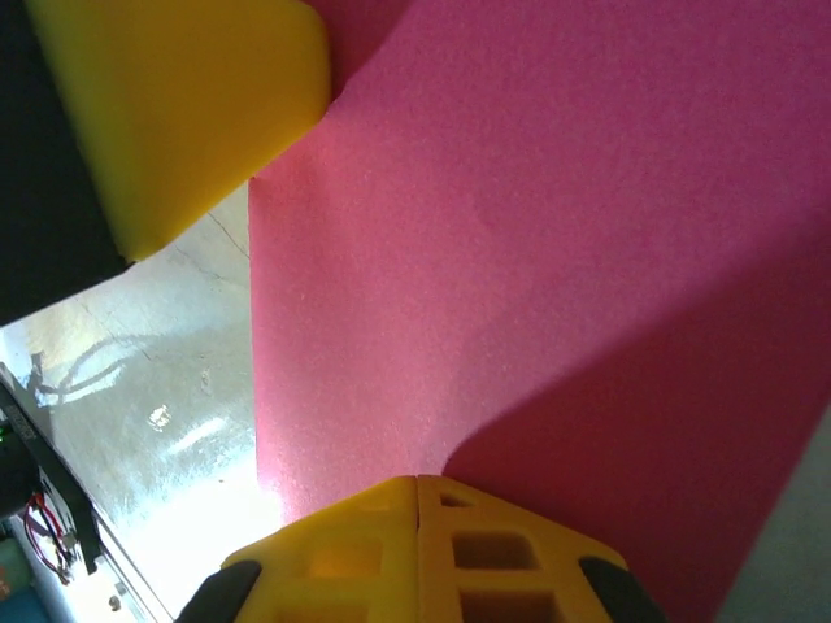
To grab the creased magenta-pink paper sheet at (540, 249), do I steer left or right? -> Right
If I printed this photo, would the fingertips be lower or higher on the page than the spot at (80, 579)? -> Higher
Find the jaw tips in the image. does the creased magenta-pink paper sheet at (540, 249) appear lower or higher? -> Higher
